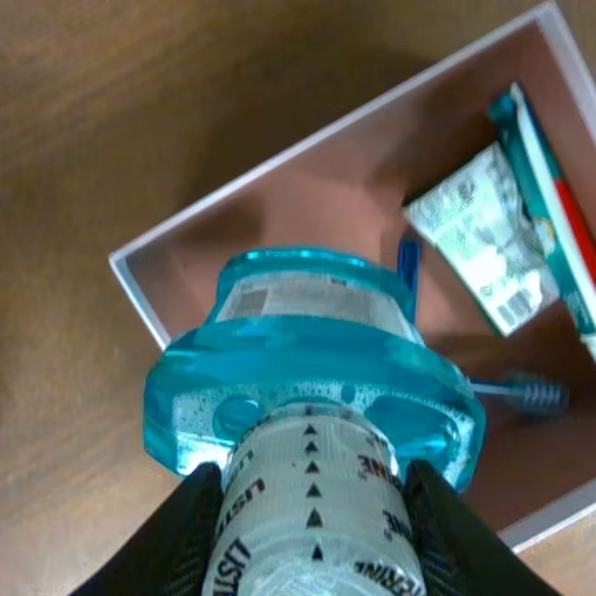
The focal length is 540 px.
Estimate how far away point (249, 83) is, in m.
0.282
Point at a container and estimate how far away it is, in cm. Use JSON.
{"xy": [320, 197], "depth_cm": 28.9}
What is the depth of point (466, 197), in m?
0.260
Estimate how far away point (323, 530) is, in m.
0.072
